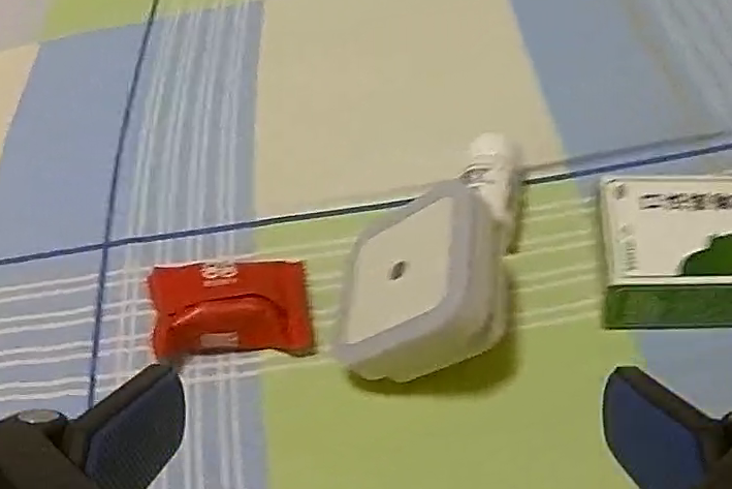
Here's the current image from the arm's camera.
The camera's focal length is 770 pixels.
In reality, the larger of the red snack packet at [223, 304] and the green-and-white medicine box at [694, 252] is the green-and-white medicine box.
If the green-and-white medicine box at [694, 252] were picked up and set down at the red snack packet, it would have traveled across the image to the left.
